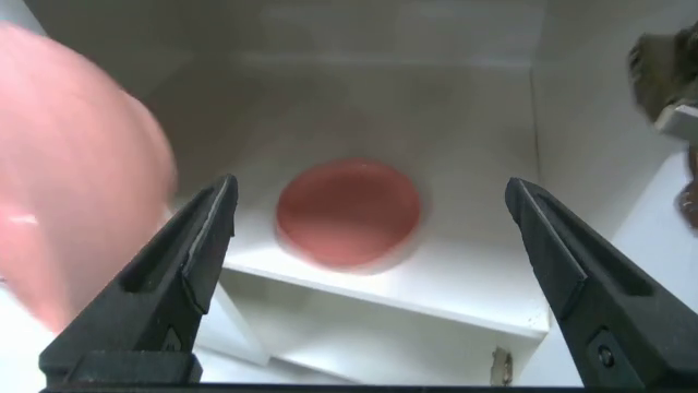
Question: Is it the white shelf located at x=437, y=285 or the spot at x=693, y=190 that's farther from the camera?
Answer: The white shelf located at x=437, y=285

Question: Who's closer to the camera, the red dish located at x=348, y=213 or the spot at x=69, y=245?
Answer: The spot at x=69, y=245

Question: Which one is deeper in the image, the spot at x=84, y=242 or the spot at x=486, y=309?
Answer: The spot at x=486, y=309

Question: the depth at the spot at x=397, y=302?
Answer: 0.377 m

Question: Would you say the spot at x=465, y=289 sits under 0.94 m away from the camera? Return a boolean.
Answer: True

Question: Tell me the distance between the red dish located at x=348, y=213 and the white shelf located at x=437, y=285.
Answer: 0.137 m

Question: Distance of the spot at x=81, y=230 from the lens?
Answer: 0.147 m

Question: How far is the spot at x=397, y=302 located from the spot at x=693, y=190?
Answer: 0.271 m

